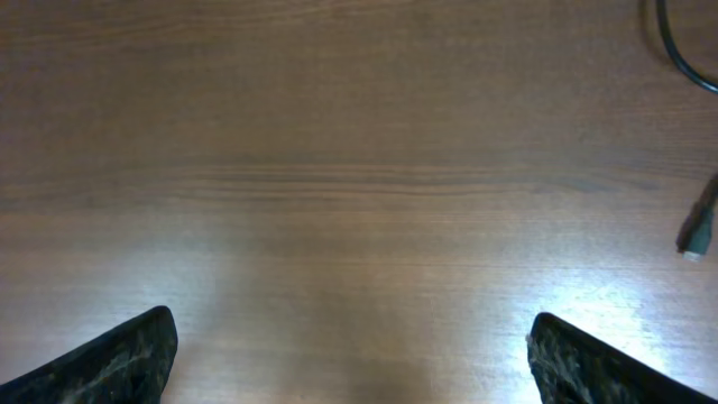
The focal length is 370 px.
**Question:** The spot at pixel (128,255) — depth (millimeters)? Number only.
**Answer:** 425

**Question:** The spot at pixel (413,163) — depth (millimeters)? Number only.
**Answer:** 351

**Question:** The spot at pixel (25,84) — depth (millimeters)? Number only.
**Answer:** 407

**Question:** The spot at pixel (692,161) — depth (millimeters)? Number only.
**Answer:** 312

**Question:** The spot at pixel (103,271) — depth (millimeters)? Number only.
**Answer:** 435

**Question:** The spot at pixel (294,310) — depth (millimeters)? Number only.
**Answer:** 402

